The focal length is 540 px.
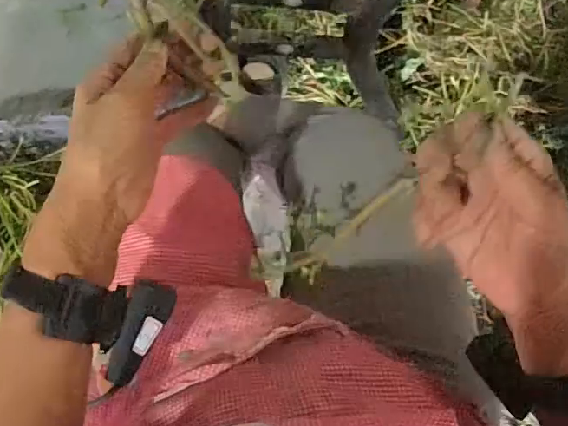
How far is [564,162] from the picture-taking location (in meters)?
1.109

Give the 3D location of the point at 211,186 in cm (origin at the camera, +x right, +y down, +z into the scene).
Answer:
(-7.0, -2.6, 51.4)

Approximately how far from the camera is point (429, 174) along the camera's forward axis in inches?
10.66

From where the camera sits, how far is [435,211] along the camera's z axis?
266 millimetres

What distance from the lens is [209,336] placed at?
14.94 inches

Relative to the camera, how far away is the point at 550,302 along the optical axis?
272 millimetres

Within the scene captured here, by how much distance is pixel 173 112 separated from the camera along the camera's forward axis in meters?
0.361

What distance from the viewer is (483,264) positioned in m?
0.296

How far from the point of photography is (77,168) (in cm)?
29.2

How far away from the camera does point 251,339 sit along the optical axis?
14.32 inches
